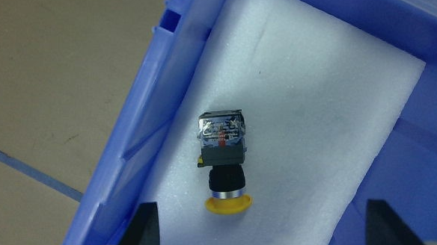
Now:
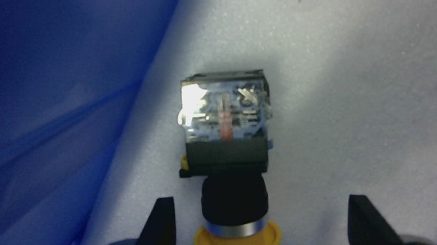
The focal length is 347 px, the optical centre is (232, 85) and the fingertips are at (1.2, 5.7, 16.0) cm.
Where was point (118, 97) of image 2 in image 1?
[163, 127]
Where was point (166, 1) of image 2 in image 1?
[189, 75]
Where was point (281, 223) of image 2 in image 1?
[254, 197]
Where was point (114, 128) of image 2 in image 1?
[159, 144]
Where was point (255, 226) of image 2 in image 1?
[238, 192]
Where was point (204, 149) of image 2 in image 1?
[210, 151]
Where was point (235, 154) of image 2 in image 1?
[226, 153]
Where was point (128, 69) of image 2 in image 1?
[169, 112]
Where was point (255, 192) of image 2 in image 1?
[237, 173]
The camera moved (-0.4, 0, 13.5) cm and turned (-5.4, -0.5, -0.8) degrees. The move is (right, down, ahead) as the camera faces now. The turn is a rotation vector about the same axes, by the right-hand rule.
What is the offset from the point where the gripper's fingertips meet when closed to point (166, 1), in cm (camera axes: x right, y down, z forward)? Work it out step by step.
Match in image 1: (189, 75)
Lens distortion: small
Without the rotation = (189, 75) rotated by (5.4, 0.5, 0.8) degrees = (192, 42)
Parallax in y = 42 - 1 = 41 px
Pixels from centre = 42 - 85 = -43 px
Depth = (focal length * move down - pixels from centre * move ahead) / parallax = (347 * 0 - (-43) * 13.5) / 41 = (0 - (-580.5)) / 41 = 580.5 / 41 = 14.2 cm
Right of the camera = (x - centre x) * depth / focal length = (166 - 232) * 14.2 / 347 = -2.7 cm
Down from the camera = (y - centre y) * depth / focal length = (1 - 85) * 14.2 / 347 = -3.4 cm
From the fingertips = (right, down, depth) - fingertips = (-2.7, -3.4, 14.2) - (1.2, 5.7, 16.0) = (-3.9, -9.1, -1.8) cm
Between the fingers? no
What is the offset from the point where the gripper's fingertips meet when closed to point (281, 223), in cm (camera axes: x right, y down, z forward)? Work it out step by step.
Match in image 1: (254, 197)
Lens distortion: small
Without the rotation = (254, 197) rotated by (5.4, 0.5, 0.8) degrees = (255, 162)
Parallax in y = 162 - 223 = -61 px
Pixels from centre = 162 - 85 = 77 px
Depth = (focal length * move down - pixels from centre * move ahead) / parallax = (347 * 0 - 77 * 13.5) / (-61) = (0 - 1039.5) / (-61) = -1039.5 / (-61) = 17.0 cm
Right of the camera = (x - centre x) * depth / focal length = (281 - 232) * 17.0 / 347 = 2.4 cm
Down from the camera = (y - centre y) * depth / focal length = (223 - 85) * 17.0 / 347 = 6.8 cm
From the fingertips = (right, down, depth) - fingertips = (2.4, 6.8, 17.0) - (1.2, 5.7, 16.0) = (1.2, 1.1, 1.0) cm
Between the fingers? maybe
